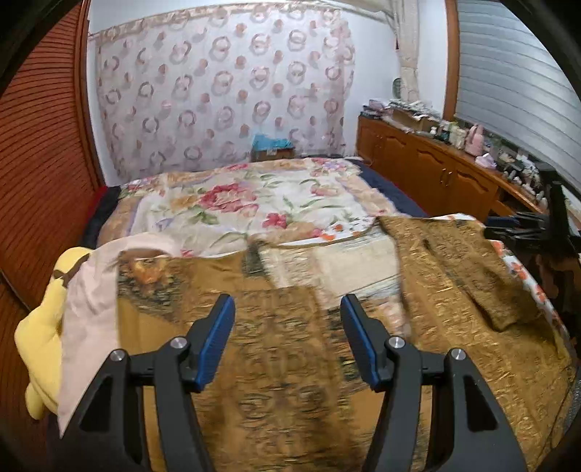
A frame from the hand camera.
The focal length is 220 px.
Q1. Give the pixel coordinates of the wooden cabinet.
A1. [429, 167]

Q2. Point to the floral quilt, then give the depth in cm.
A2. [247, 203], 93.1 cm

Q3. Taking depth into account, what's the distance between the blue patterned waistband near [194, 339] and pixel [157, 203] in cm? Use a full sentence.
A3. There isn't a blue patterned waistband in this view.

Q4. Is there a golden-brown patterned garment in view? Yes or no?
A4. Yes

